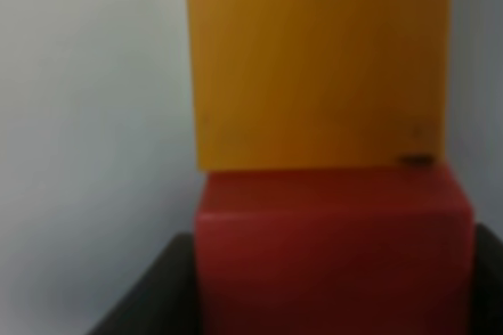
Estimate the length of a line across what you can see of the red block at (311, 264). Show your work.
True span ~ 4.5 cm
Edges: (197, 264), (471, 264)
Span in the image = 471 - 197 = 274 px
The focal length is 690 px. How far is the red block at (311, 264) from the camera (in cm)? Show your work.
Distance = focal length * true span / span in the image = 690 * 4.5 / 274 = 11.3 cm
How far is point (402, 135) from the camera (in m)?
0.12
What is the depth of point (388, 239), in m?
0.11
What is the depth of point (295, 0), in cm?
10.8
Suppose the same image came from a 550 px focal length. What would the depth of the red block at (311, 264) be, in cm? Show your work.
Distance = focal length * true span / span in the image = 550 * 4.5 / 274 = 9.0 cm
